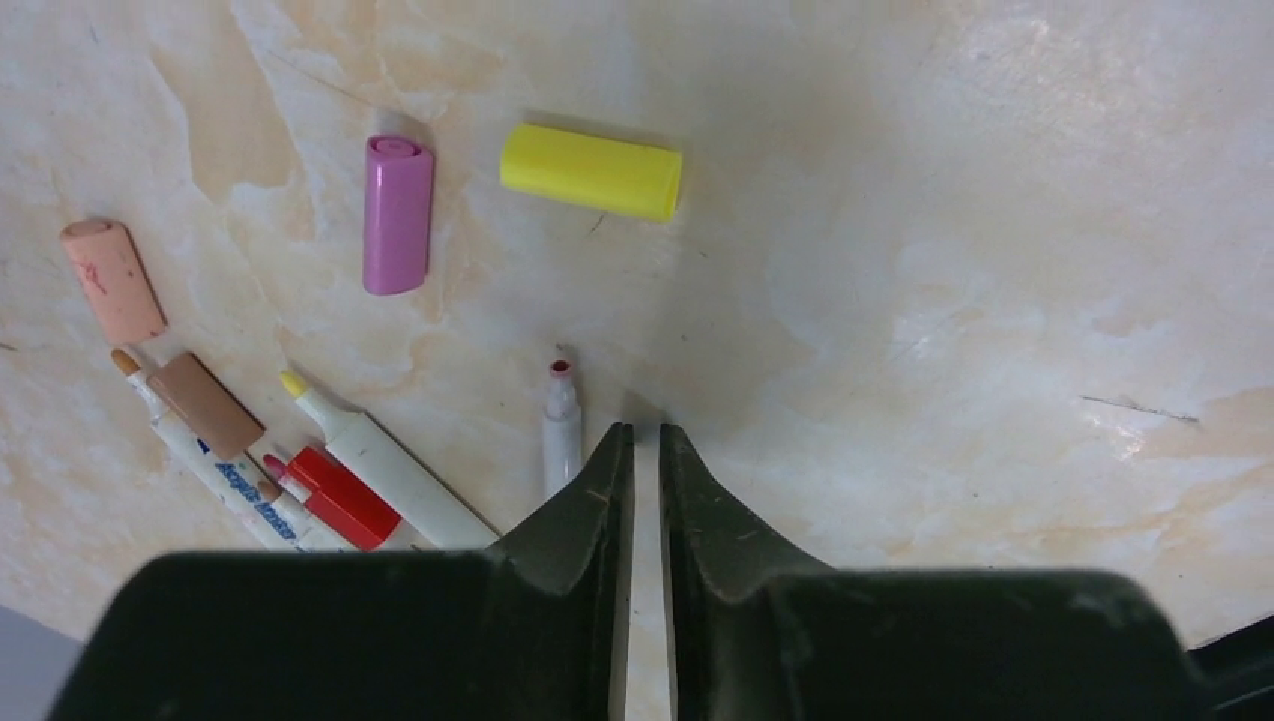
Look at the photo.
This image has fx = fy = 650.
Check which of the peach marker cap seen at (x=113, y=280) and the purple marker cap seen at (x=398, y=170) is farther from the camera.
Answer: peach marker cap
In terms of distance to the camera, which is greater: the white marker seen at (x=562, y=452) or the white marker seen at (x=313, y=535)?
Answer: white marker seen at (x=313, y=535)
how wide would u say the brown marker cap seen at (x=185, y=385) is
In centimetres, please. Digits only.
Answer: 1.3
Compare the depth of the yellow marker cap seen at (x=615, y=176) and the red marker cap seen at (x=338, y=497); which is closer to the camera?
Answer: yellow marker cap
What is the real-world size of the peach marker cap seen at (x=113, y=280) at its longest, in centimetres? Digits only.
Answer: 3.1
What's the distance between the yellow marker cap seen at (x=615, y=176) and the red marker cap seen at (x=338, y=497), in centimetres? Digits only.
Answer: 12.6
